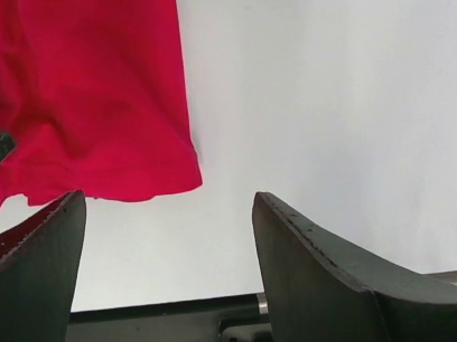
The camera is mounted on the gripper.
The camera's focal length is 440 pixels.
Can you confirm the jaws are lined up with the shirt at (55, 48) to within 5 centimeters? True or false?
False.

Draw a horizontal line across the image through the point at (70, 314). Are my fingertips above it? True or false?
True.

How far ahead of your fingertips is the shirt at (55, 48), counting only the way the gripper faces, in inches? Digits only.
5

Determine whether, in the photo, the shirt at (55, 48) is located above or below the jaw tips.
Above.

